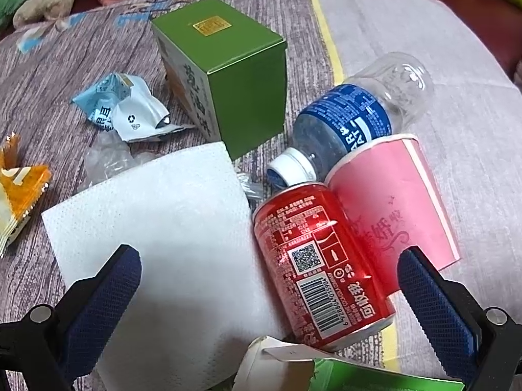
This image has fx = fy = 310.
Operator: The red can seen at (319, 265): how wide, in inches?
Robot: Maybe 2.1 in.
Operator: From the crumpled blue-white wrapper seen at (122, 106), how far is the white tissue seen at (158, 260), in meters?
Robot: Looks like 0.144 m.
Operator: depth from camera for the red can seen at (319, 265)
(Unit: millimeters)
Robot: Roughly 154 mm from the viewpoint.
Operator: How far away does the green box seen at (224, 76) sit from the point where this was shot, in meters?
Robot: It's roughly 0.182 m from the lens.
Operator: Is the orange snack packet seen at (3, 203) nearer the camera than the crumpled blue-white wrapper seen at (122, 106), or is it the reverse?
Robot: Should be the orange snack packet.
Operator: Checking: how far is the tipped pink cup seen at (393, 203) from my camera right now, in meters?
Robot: Roughly 0.162 m.
